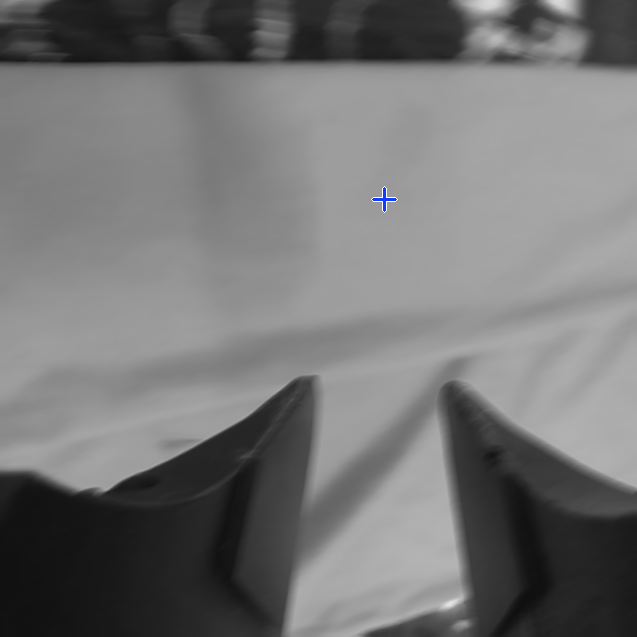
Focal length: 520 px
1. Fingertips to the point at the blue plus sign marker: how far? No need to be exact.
Close to 0.10 m.
